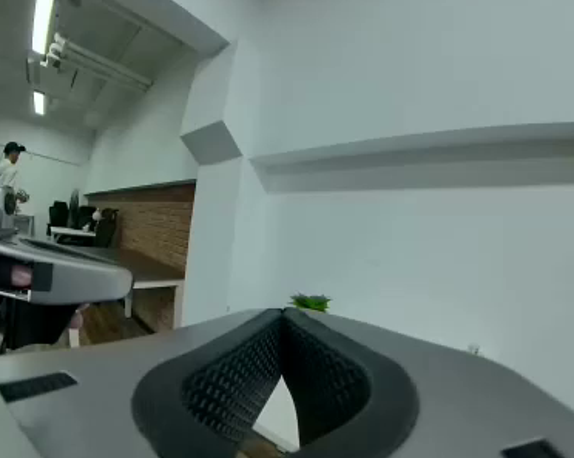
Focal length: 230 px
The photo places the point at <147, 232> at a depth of 2.30 m.
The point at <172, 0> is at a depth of 0.77 m.
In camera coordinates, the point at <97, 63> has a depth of 2.13 m.
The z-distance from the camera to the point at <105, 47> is 2.15 m.
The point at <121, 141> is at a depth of 2.98 m.
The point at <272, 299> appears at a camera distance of 1.17 m.
